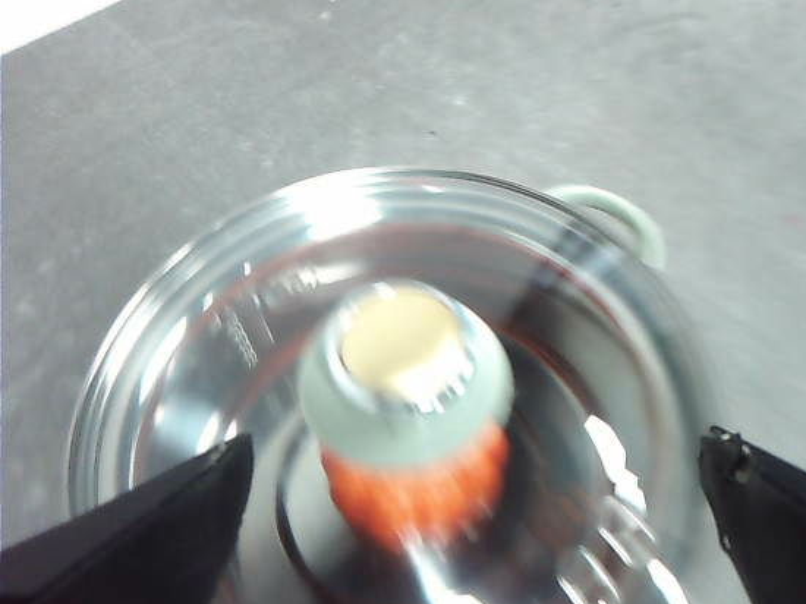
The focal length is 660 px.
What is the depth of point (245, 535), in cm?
32.0
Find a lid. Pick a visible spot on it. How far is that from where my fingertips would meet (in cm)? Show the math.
Where the fingertips would meet: pixel (479, 451), depth ≈ 13.3 cm
Lid: pixel (551, 544), depth ≈ 32.4 cm
Ahead = object depth − fingertip depth = 32.4 − 13.3 = 19.1 cm
Right of the fingertips ≈ 3.5 cm
Down from the fingertips ≈ 8.4 cm
Distance = √(ahead² + right² + down²) = √(19.1² + 3.5² + 8.4²) = 21.2 cm
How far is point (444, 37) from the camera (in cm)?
56.9
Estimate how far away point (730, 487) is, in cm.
12.0
